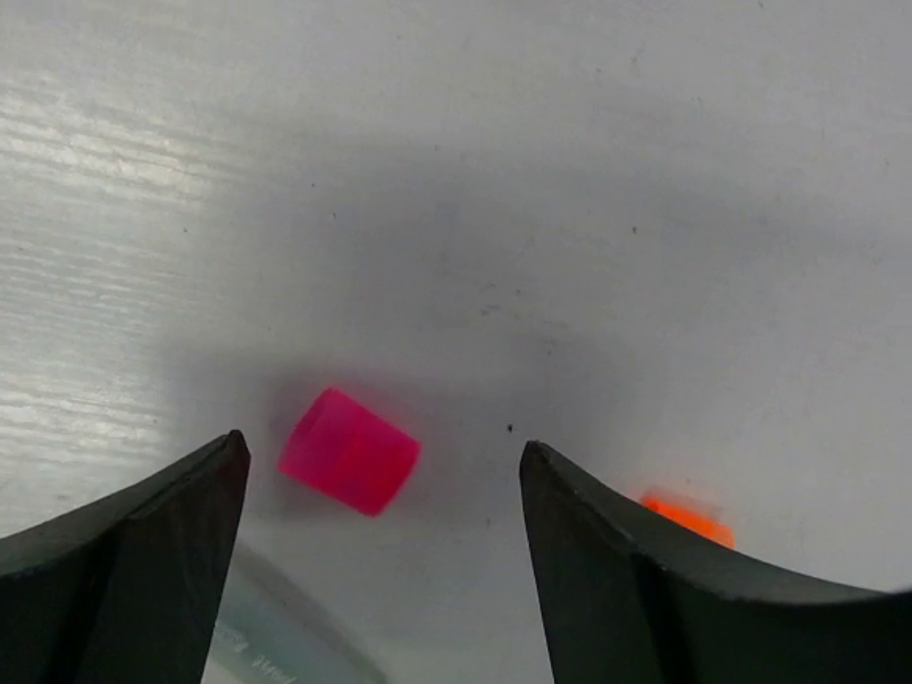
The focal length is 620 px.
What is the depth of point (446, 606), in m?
0.195
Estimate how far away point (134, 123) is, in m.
0.144
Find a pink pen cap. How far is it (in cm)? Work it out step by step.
Location: (344, 451)
Opposite edges: (299, 424), (399, 488)
Span in the image = √((399 - 299)² + (488 - 424)²) = 119 px
Actual span ≈ 3.3 cm
Distance from the camera = focal length × actual span / span in the image = 620 × 3.3 / 119 = 17.2 cm
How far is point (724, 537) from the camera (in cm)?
20.4
